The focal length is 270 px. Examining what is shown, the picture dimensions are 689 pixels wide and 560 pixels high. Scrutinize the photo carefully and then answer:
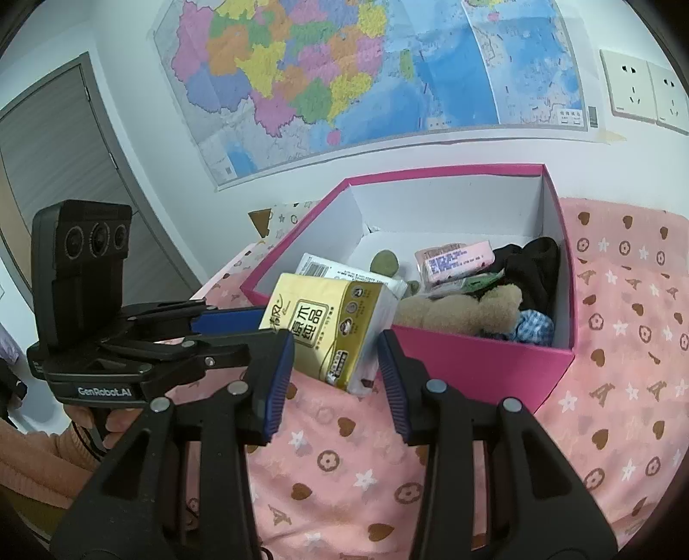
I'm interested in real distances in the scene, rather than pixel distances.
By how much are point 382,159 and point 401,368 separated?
38.9cm

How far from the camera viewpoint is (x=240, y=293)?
0.47 meters

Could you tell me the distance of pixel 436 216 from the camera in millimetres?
353

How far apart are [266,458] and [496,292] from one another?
25.3 cm

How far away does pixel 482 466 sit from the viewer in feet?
0.44

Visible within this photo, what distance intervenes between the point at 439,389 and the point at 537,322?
0.14m

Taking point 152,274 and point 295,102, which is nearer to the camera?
point 295,102

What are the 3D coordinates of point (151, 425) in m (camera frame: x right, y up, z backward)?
(-0.053, -0.045, -0.053)

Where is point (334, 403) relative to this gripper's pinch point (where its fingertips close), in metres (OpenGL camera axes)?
(-0.001, -0.095, -0.108)

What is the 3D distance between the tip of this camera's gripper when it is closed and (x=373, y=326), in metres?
0.03

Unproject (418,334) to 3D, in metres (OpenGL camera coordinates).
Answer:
(0.050, -0.038, -0.146)

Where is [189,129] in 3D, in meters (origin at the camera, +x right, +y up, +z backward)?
(-0.444, 0.433, -0.642)

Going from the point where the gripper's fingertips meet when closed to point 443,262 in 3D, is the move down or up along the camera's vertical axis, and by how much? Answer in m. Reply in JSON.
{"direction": "up", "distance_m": 0.044}

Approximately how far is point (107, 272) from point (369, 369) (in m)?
0.17

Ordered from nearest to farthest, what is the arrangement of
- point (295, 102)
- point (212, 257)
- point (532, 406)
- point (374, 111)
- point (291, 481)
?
point (532, 406) → point (291, 481) → point (374, 111) → point (295, 102) → point (212, 257)

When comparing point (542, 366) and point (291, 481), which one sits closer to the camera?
point (542, 366)

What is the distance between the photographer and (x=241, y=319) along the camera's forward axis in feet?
0.54

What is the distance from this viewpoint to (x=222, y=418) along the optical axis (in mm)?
62

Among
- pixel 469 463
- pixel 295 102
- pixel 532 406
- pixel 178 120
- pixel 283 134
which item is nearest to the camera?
pixel 469 463

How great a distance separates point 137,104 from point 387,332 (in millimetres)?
1302

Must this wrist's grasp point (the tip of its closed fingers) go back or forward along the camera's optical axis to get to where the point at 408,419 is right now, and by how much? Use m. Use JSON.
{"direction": "back", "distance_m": 0.062}

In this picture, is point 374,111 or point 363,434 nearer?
point 363,434

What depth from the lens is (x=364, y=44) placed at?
0.28 meters

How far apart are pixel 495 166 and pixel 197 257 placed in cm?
149.2

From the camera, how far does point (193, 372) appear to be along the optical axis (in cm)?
10.7

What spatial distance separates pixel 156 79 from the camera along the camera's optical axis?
0.56 meters

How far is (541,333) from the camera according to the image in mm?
147
